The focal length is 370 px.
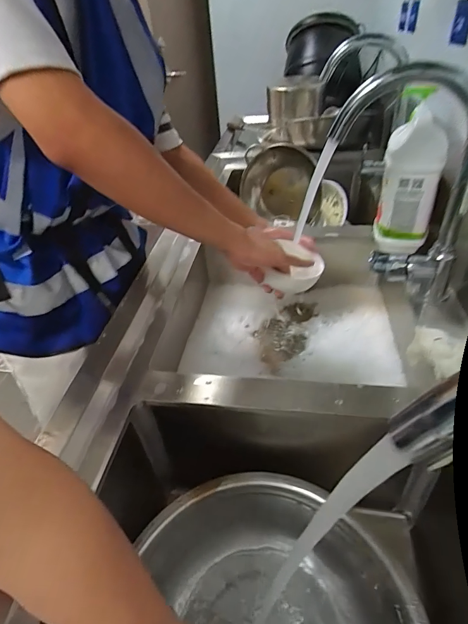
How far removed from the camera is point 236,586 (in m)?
0.51

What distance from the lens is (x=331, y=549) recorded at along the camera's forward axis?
18.89 inches

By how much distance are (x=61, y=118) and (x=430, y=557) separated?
746mm

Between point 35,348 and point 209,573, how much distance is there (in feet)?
1.44

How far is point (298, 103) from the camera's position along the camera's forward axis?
1.26 metres

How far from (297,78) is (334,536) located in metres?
1.42

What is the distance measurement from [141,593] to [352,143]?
1178 mm

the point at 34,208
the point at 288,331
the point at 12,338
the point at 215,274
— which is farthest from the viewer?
the point at 215,274

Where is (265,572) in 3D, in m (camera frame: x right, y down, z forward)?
(0.044, 0.363, 0.516)

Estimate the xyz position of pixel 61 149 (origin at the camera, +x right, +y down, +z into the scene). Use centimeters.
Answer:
(-17.1, -16.0, 36.5)

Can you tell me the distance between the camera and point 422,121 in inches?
21.94

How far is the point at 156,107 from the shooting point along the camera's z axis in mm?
648

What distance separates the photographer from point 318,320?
799 millimetres

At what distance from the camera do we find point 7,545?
0.23 m

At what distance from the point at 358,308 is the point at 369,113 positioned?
62.7 centimetres

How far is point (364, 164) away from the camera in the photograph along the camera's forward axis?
893 mm

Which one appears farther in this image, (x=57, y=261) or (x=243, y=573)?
(x=57, y=261)

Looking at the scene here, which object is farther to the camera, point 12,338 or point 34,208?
point 12,338

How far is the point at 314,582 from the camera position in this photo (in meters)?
0.48

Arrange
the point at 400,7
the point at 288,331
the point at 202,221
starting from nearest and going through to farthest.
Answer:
1. the point at 202,221
2. the point at 288,331
3. the point at 400,7

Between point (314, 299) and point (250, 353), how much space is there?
0.719 ft

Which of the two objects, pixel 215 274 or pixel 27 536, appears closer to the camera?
pixel 27 536

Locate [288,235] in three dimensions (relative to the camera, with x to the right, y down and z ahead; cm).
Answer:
(9.9, -13.9, 66.8)
